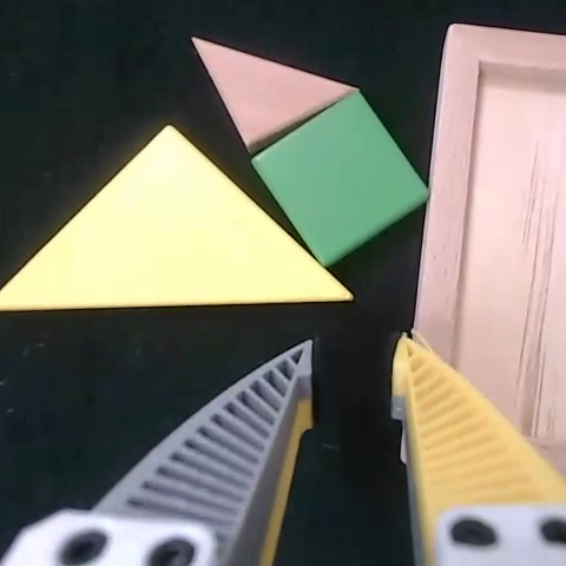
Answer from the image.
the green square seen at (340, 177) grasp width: 3.7cm.
